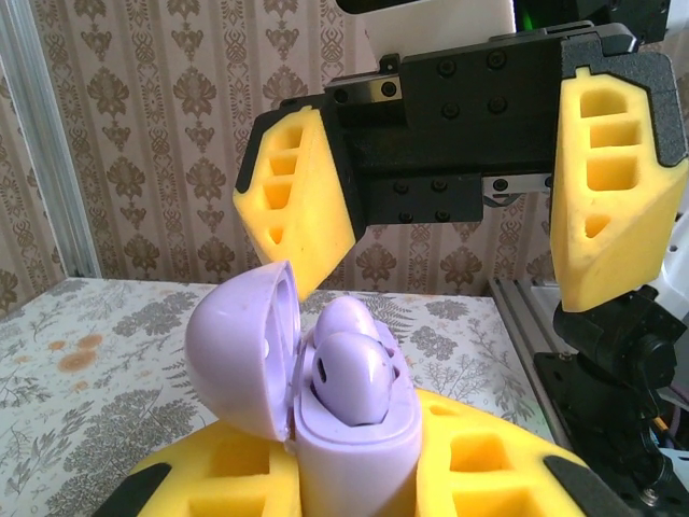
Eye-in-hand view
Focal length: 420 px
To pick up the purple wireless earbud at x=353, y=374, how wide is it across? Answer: From the image, the width of the purple wireless earbud at x=353, y=374 is estimated at 0.5 in.
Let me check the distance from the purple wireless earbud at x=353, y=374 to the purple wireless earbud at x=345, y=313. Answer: The vector from the purple wireless earbud at x=353, y=374 to the purple wireless earbud at x=345, y=313 has a length of 0.6 in.
